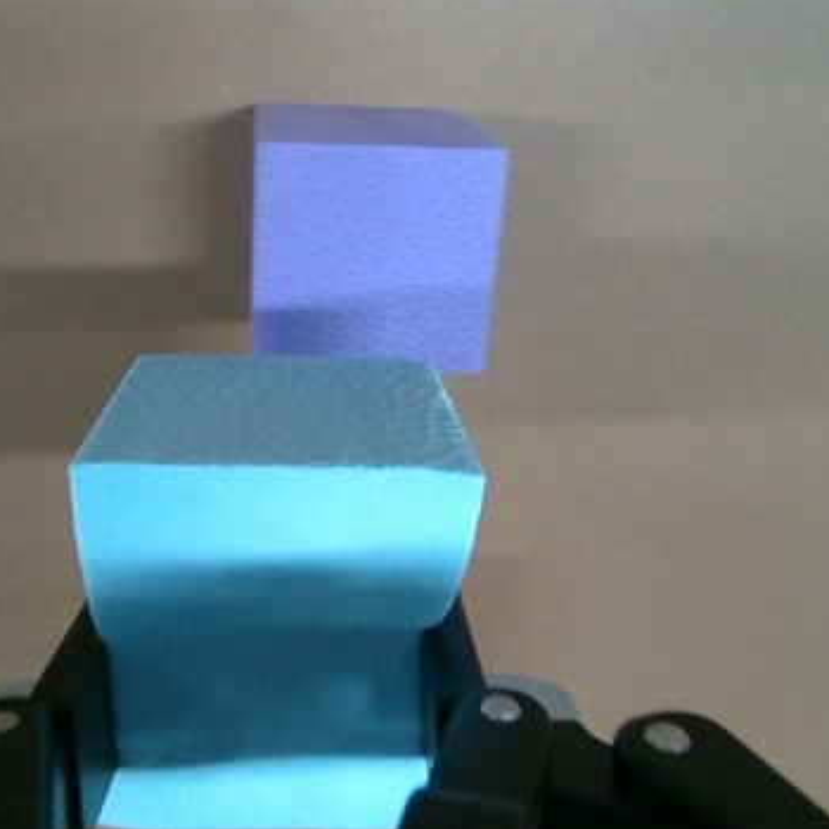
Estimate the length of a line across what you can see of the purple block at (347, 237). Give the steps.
True size ≈ 5.9 cm
Opposite edges: (251, 233), (500, 244)
Size in pixels = √((500 - 251)² + (244 - 233)²) = 249 px
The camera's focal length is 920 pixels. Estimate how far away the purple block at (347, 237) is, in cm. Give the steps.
Distance from the camera = focal length · true size / size in pixels = 920 · 5.9 / 249 = 21.8 cm
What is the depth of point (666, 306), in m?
0.298
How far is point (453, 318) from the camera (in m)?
0.223
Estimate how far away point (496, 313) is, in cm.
29.3
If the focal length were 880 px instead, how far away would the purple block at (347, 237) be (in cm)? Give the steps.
Distance from the camera = focal length · true size / size in pixels = 880 · 5.9 / 249 = 20.9 cm
